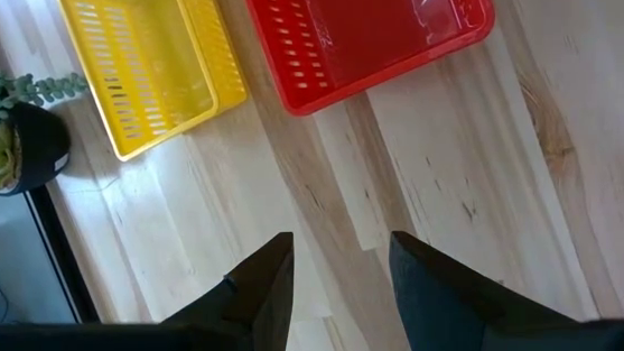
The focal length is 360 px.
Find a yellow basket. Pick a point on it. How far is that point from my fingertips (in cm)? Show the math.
Where the fingertips would meet: at (346, 250), depth ≈ 11.0 cm
Yellow basket: at (148, 61), depth ≈ 32.6 cm
Ahead = object depth − fingertip depth = 32.6 − 11.0 = 21.6 cm
Right of the fingertips ≈ -15.9 cm
Down from the fingertips ≈ -13.3 cm
Straight-line distance = √(ahead² + right² + down²) = √(21.6² + (-15.9)² + (-13.3)²) = 29.9 cm
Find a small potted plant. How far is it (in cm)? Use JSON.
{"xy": [2, 140], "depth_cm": 33.8}
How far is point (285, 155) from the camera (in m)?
0.29
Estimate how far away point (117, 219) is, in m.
0.40
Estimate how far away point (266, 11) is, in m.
0.21
